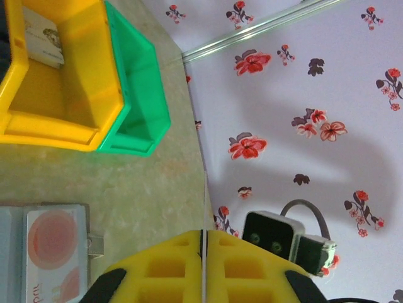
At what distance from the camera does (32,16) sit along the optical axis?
271 millimetres

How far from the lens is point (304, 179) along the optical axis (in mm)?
697

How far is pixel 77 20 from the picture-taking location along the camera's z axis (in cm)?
29.9

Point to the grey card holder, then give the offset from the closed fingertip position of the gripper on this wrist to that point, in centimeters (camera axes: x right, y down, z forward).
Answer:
[9,246], offset (-15.4, 4.6, 10.0)

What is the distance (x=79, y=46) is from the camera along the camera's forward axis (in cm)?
29.8

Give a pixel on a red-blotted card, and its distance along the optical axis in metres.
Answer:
(53, 249), 0.228 metres

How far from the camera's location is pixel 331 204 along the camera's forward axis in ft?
2.179

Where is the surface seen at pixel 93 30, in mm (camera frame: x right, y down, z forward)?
(-130, -145, 294)

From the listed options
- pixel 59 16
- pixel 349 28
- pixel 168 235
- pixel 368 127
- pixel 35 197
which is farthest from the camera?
pixel 349 28

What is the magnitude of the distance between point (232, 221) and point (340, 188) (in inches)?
12.47

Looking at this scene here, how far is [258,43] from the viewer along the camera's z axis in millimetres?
807

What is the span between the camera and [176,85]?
2.333 feet

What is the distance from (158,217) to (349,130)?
569 mm

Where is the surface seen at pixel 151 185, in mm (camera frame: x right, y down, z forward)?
(-88, 62, 442)

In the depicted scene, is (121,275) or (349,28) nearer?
(121,275)

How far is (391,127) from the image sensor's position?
645 mm

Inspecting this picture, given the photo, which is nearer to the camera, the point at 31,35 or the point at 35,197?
the point at 35,197

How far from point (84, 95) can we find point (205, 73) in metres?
0.622

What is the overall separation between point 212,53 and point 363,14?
0.458 m
